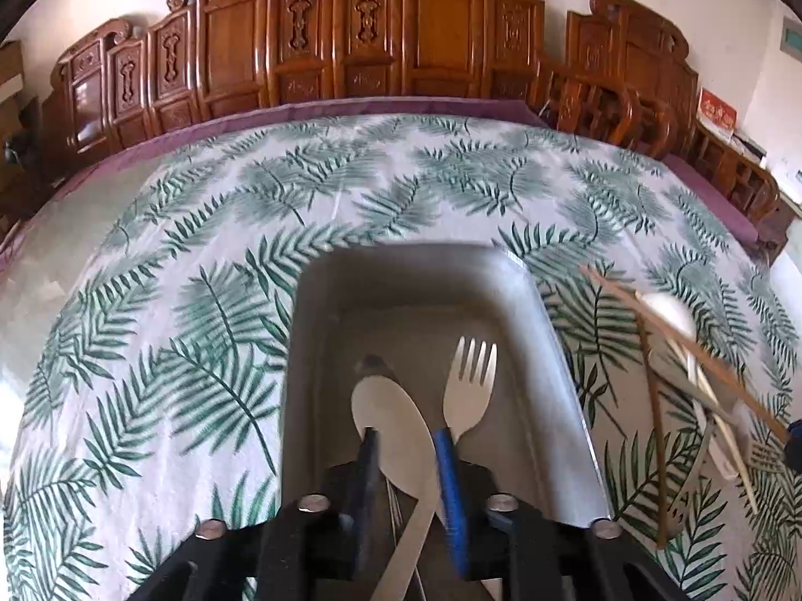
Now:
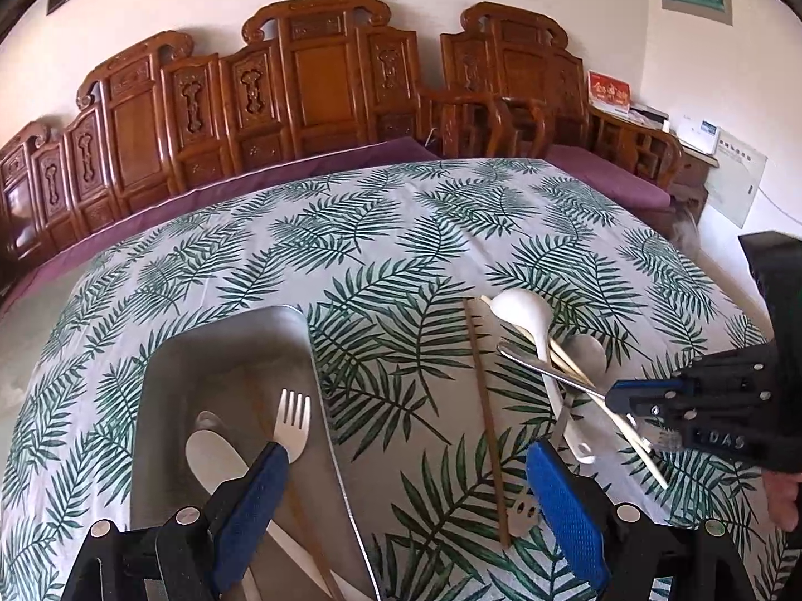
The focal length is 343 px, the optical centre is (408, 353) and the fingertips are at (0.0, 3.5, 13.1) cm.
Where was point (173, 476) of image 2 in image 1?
[309, 427]
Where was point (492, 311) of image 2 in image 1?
[654, 310]
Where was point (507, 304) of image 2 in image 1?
[665, 307]
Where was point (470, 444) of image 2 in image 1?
[642, 442]
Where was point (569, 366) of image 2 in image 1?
[708, 384]
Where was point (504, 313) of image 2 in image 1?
[664, 315]
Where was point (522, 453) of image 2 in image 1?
[678, 459]
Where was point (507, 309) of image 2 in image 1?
[667, 313]
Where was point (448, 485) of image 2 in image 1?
[624, 481]
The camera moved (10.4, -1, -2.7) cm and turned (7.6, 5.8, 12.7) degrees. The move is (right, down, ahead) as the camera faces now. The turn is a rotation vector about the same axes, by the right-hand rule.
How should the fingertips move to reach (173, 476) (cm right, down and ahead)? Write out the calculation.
Match in image 1: (309, 427)
Lens distortion: too large to triangulate
Depth by eye ≈ 17.3 cm
Right of the camera ≈ -15.2 cm
Down from the camera ≈ 8.0 cm
From the fingertips = (right, down, depth) - fingertips = (-15.2, 8.0, 17.3) - (0.0, 3.5, 13.1) = (-15.2, 4.5, 4.2) cm
Between the fingers? no
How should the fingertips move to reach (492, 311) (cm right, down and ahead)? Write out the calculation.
Match in image 1: (654, 310)
Lens distortion: too large to triangulate
Depth by eye ≈ 26.8 cm
Right of the camera ≈ 6.8 cm
Down from the camera ≈ -3.4 cm
From the fingertips = (right, down, depth) - fingertips = (6.8, -3.4, 26.8) - (0.0, 3.5, 13.1) = (6.8, -6.9, 13.7) cm
Between the fingers? no
